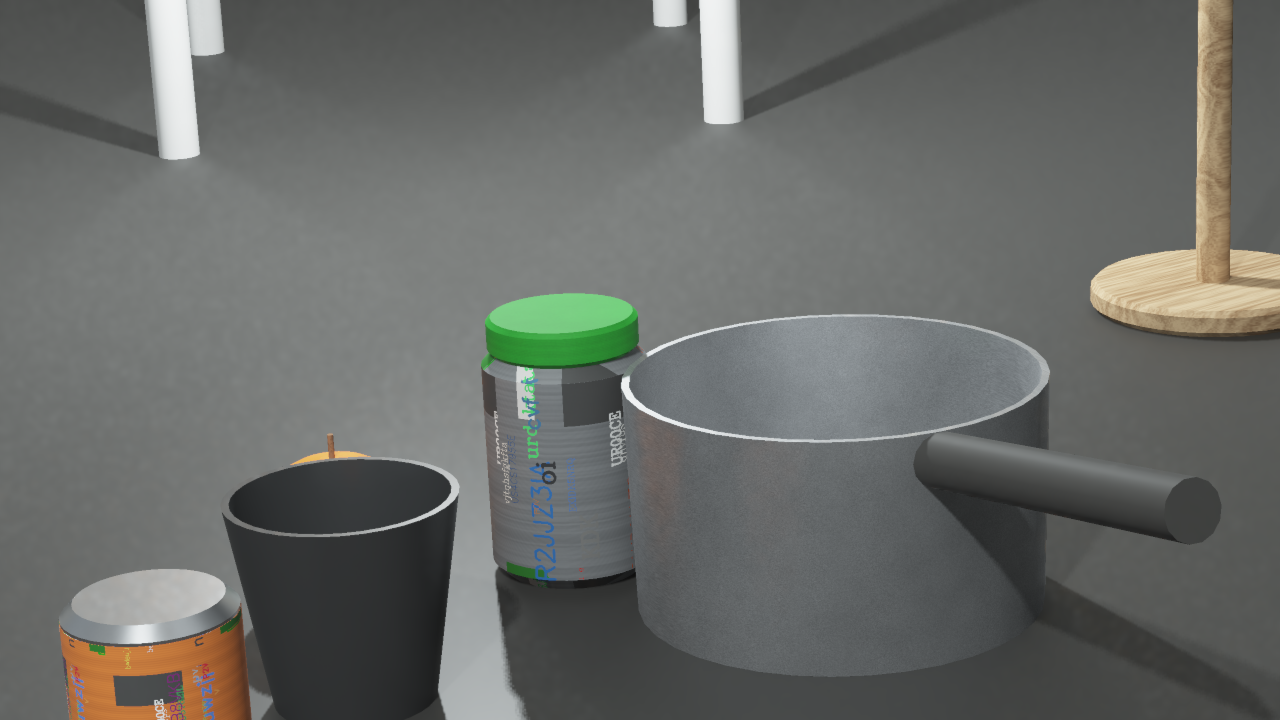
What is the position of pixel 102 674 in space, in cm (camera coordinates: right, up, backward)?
(-15.4, -9.0, -85.1)

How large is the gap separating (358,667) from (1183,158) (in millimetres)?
966

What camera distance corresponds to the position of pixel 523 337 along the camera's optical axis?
119.8cm

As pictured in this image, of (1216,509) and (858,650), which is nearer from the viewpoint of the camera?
(1216,509)

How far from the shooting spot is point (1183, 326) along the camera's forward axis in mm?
1529

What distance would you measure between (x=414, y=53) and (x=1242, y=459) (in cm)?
115.8

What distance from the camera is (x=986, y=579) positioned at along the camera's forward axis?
44.73 inches

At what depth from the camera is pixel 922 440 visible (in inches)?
43.44

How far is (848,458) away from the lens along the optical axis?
1.101m

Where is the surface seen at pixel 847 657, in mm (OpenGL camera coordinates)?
(79, -113, -1126)

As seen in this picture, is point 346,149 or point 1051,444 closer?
point 1051,444

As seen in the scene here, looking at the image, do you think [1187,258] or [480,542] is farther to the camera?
[1187,258]

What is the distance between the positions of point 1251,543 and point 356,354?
0.528 meters

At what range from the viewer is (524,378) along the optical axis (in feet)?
3.943

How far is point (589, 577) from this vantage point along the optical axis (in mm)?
1222

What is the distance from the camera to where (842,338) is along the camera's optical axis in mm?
1260

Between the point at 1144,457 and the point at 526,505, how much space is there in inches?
12.18
